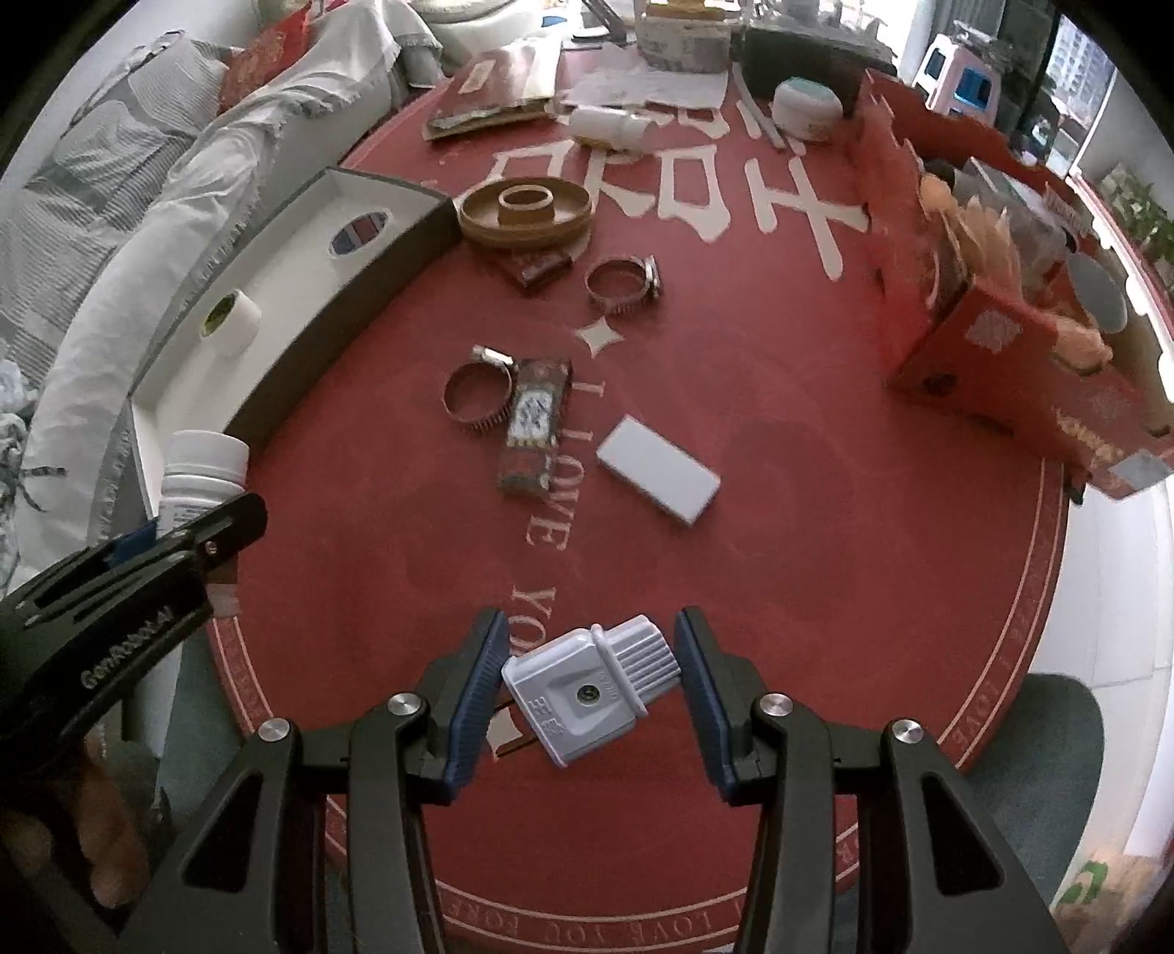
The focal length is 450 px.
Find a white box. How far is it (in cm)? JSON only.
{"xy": [657, 479], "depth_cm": 18.7}
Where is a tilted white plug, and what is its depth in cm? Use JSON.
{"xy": [591, 687], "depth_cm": 10.7}
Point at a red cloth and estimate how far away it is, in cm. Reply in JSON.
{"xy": [808, 470], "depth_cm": 19.1}
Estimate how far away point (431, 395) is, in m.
0.223
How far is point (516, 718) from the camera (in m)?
0.175
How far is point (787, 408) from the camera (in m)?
0.201
